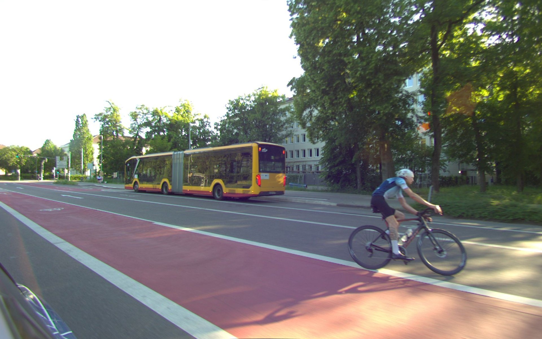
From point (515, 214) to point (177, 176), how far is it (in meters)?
18.5

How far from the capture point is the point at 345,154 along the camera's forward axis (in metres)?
22.7

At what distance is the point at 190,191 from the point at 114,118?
4954 centimetres

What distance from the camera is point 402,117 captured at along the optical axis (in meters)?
14.9

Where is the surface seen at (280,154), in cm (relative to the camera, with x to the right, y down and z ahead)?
(78, -79, 1620)

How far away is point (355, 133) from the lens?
53.7ft

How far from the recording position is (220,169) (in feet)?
68.9

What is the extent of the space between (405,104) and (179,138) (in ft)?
145

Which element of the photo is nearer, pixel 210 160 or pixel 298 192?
pixel 210 160

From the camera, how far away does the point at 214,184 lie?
56.6 ft

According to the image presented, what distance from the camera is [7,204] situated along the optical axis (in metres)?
14.4

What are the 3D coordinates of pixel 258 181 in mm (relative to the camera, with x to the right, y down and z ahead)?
(-466, 660, 14952)

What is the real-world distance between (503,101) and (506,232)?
24418 mm

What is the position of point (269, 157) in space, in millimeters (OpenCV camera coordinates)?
(140, -582, 15551)

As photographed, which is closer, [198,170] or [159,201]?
[159,201]

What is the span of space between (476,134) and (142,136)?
63387 mm

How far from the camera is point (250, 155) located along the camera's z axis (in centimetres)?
1530

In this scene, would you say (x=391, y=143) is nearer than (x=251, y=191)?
No

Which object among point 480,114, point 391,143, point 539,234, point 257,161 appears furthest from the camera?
point 480,114

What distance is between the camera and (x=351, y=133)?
16533mm

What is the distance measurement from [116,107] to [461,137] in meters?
61.8

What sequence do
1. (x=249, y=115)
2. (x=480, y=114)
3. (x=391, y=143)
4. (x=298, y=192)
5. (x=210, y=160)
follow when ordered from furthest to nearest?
(x=249, y=115), (x=480, y=114), (x=298, y=192), (x=210, y=160), (x=391, y=143)

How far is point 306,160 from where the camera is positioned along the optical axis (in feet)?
191
